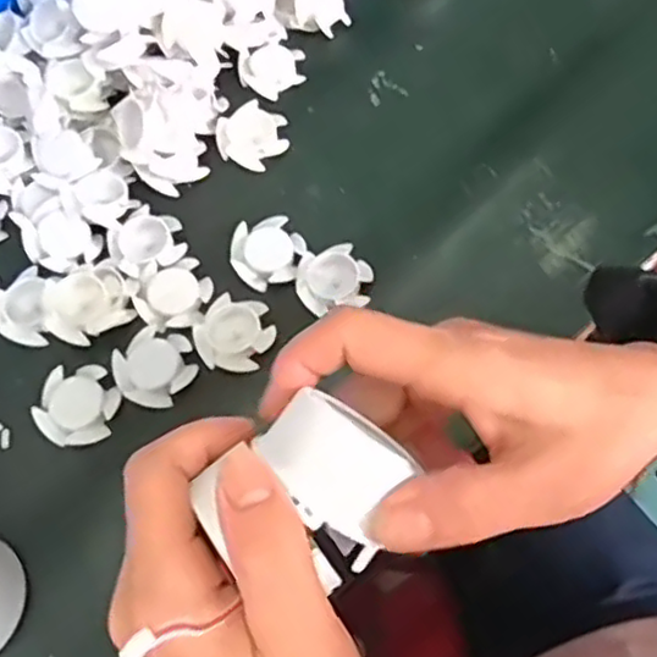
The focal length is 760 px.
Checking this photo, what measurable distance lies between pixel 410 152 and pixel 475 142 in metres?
0.04

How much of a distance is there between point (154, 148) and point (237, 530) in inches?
10.29

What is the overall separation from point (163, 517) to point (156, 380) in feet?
0.56

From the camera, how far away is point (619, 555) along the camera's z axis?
524 mm

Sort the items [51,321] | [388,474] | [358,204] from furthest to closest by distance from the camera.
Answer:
[358,204] > [51,321] > [388,474]

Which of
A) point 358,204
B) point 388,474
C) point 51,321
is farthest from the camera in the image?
point 358,204

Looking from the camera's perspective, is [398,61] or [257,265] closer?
[257,265]

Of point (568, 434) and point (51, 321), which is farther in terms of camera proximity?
point (51, 321)

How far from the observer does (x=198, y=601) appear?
8.50 inches

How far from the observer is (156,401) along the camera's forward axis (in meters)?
0.39

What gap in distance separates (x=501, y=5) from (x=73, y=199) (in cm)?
29.6

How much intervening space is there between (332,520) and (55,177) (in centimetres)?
28.5

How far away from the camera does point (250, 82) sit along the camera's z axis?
1.496 feet

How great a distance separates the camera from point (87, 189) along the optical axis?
0.42 meters

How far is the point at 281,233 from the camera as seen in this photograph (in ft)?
1.36

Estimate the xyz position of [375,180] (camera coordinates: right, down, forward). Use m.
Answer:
(0.028, -0.087, 0.438)

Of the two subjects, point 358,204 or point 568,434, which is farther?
point 358,204

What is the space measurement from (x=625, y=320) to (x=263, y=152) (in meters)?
0.22

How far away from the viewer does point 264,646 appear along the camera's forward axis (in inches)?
8.35

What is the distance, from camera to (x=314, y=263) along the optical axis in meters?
0.41

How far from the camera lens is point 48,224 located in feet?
1.35

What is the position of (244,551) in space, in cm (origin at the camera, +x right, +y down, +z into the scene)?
(-2.3, 6.0, 21.1)

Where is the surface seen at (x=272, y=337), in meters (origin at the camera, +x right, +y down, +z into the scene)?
(-0.029, 0.004, 0.401)
